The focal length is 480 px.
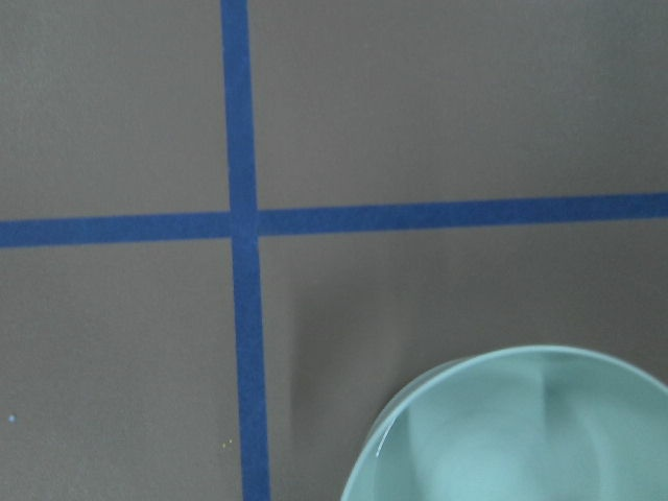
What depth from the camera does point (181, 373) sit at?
0.177m

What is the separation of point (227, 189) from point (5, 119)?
85 millimetres

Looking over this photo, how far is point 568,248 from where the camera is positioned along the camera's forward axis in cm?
18.7

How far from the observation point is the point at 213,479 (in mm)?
177

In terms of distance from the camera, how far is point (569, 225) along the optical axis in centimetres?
18.8

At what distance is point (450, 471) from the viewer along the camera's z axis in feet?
0.600

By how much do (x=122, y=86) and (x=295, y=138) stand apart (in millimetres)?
67

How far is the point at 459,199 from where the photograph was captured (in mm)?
186

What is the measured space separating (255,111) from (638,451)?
18.9 centimetres

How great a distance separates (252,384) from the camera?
179 millimetres

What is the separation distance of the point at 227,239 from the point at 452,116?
98 mm

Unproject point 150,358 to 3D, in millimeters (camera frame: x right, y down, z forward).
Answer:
(-67, 39, 177)

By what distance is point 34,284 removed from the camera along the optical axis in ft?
0.574

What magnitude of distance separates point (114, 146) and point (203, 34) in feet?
0.174

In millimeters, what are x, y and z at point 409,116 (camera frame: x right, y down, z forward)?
(29, -52, 186)

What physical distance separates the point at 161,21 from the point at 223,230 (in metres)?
0.082

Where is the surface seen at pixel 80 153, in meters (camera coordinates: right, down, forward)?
(-0.093, -0.036, 0.178)

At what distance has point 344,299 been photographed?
0.594ft
